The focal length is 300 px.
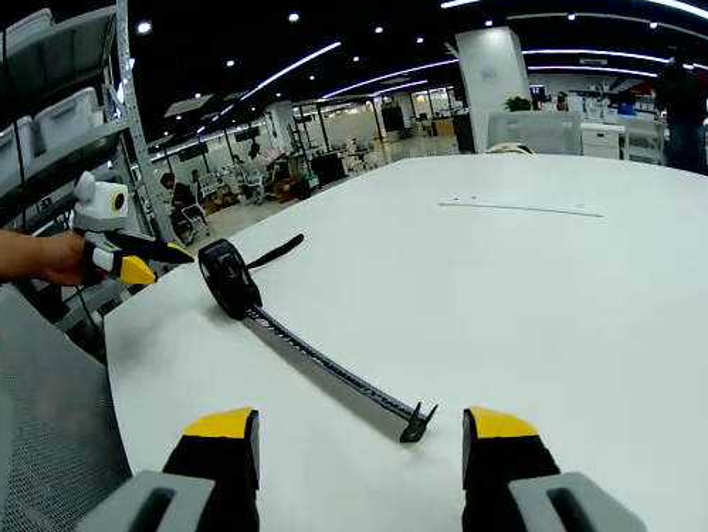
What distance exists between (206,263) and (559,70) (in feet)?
24.461

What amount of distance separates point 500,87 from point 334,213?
5.160 metres

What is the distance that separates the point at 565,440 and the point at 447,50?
21.755 ft

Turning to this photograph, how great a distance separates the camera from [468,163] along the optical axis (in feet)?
2.721

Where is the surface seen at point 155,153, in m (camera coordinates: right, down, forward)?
(-4.087, -2.313, 4.881)

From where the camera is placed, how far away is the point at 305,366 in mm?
233

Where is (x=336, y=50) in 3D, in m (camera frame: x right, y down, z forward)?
(-0.332, -3.850, 4.356)

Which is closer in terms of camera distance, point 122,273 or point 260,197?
point 122,273

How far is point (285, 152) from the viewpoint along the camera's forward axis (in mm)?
5553

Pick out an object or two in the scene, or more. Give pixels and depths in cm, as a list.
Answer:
- hook (415, 420): 14.5 cm
- case (227, 277): 31.3 cm

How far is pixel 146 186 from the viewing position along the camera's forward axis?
86.4 cm

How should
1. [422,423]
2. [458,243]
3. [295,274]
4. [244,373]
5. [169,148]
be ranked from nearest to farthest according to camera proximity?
[422,423]
[244,373]
[458,243]
[295,274]
[169,148]

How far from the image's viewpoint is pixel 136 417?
0.202m

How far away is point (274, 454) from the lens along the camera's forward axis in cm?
16.0

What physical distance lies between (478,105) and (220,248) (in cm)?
548.4

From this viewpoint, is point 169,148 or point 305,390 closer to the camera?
point 305,390

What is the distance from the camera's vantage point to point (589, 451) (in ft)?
0.331

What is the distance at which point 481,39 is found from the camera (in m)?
3.795
